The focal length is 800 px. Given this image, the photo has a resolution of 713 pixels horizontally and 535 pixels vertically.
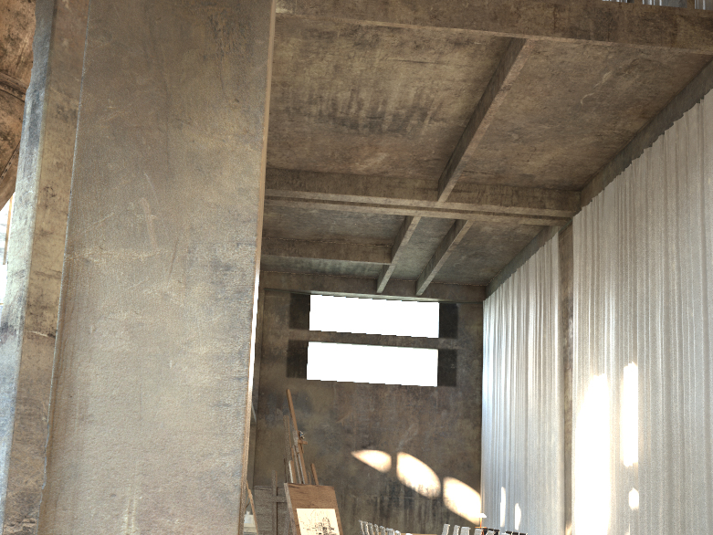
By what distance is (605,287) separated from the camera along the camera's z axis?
710 inches

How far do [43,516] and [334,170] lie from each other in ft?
53.5

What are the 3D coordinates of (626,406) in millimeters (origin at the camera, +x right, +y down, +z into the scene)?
(5509, 2834, 16250)

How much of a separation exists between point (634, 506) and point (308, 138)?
34.1 ft

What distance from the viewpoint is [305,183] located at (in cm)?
2003

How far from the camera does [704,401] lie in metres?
13.2

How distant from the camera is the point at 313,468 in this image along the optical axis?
482 centimetres

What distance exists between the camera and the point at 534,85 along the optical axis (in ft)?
52.1

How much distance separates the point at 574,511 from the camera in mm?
18396

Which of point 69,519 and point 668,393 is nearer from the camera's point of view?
point 69,519

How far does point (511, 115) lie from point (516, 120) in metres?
0.26

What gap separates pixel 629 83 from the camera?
15686mm

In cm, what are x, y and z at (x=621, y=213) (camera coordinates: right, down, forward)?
(564, -112, 1758)

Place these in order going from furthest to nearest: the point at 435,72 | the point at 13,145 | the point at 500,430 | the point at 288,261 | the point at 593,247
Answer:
the point at 288,261
the point at 500,430
the point at 593,247
the point at 435,72
the point at 13,145

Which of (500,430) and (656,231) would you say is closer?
(656,231)

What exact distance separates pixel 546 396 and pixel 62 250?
17.2 meters

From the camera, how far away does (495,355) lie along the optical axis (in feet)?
87.6

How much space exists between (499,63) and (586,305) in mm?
6624

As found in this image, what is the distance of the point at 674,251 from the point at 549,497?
26.3 ft

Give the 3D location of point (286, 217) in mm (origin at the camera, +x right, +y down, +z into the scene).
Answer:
(-2022, -1396, 23387)

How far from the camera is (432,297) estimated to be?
2913 centimetres

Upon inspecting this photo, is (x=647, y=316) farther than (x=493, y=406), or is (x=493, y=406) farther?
(x=493, y=406)

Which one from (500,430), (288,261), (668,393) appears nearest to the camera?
(668,393)
